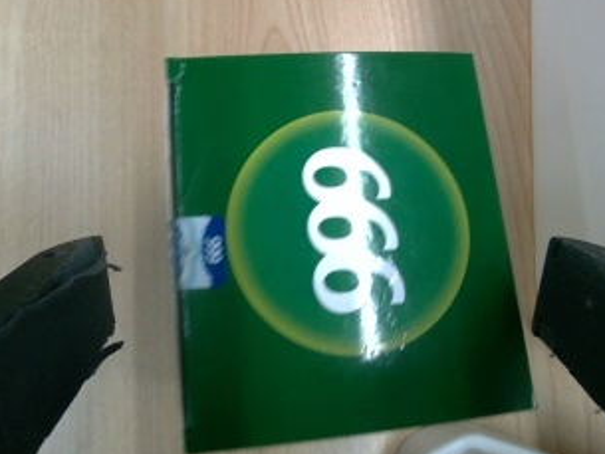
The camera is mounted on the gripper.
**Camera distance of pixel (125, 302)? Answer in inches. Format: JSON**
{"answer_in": 6.2}

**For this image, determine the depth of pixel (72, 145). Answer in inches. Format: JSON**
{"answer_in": 6.5}

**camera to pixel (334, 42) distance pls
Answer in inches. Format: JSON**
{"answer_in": 7.4}

